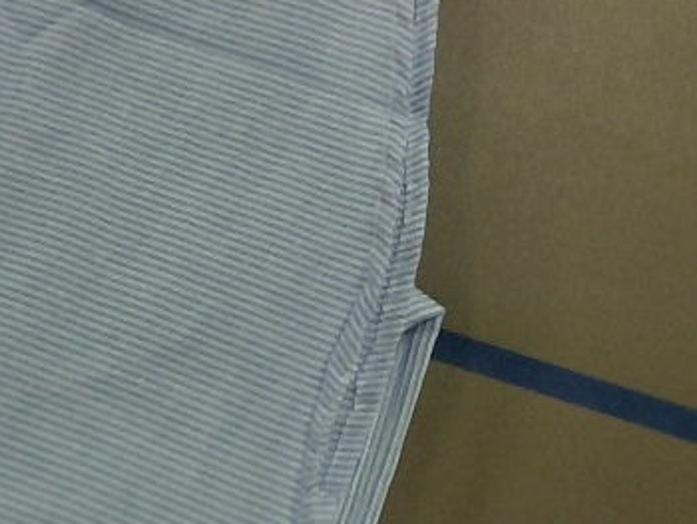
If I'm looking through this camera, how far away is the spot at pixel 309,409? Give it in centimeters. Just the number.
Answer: 25.7
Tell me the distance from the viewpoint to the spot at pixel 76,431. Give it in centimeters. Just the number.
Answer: 25.2
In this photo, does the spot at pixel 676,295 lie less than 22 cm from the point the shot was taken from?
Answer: Nope
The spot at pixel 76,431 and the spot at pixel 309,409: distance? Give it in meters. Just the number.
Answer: 0.066
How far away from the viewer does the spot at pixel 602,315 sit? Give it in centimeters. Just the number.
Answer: 28.7
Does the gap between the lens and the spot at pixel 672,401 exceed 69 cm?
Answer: Nope
